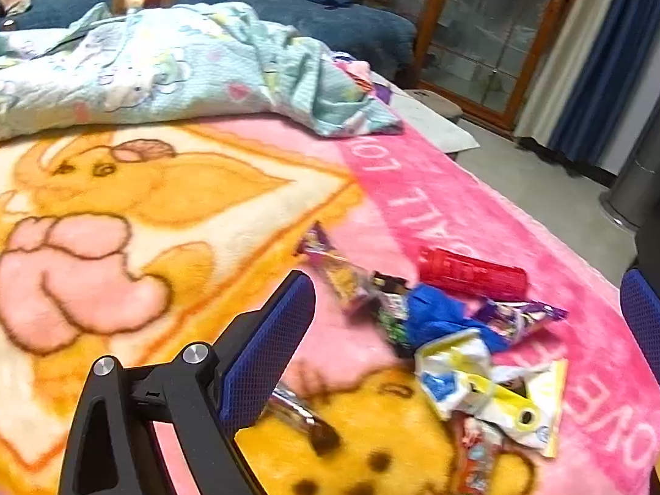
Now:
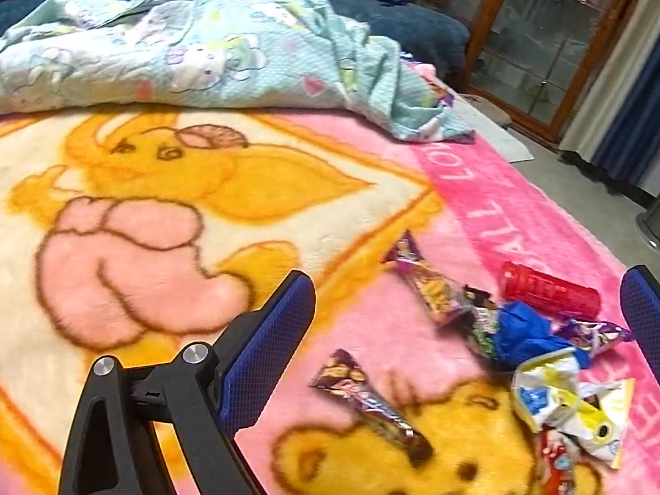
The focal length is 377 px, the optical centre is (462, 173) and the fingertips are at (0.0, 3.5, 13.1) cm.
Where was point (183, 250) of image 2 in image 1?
[113, 258]
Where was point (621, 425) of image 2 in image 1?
[551, 410]
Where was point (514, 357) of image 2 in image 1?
[418, 341]
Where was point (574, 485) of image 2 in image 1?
[489, 476]
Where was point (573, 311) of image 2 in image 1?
[499, 292]
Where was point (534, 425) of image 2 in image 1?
[441, 412]
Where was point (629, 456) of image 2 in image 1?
[568, 442]
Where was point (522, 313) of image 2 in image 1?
[425, 295]
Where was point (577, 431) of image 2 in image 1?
[496, 418]
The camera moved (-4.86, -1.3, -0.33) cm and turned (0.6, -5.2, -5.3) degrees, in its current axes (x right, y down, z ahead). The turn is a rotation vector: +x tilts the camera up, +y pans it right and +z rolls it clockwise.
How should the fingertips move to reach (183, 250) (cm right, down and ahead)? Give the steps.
Match in image 1: (113, 258)
Lens distortion: large, but it mostly cancels out here
Without the rotation = (113, 258) rotated by (-0.6, 5.2, 5.3) degrees = (165, 227)
Disparity in y = 227 - 250 = -23 px
Pixels from centre = 227 - 173 = 54 px
Depth = (focal length * move down - pixels from centre * move ahead) / disparity = (377 * (-1.3) - 54 * (-0.33)) / (-23) = (-490.1 - (-17.82)) / (-23) = -472.28 / (-23) = 20.5 cm
Right of the camera ~ -19.5 cm
Down from the camera ~ 5.4 cm
From the fingertips = (right, down, depth) - fingertips = (-19.5, 5.4, 20.5) - (0.0, 3.5, 13.1) = (-19.5, 1.9, 7.4) cm
Between the fingers? no
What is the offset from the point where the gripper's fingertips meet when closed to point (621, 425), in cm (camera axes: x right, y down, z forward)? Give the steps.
Match in image 1: (551, 410)
Lens distortion: too large to triangulate
Estimated depth ~ 19.7 cm
Right of the camera ~ 10.8 cm
Down from the camera ~ 17.1 cm
From the fingertips = (right, down, depth) - fingertips = (10.8, 17.1, 19.7) - (0.0, 3.5, 13.1) = (10.8, 13.6, 6.6) cm
Between the fingers? no
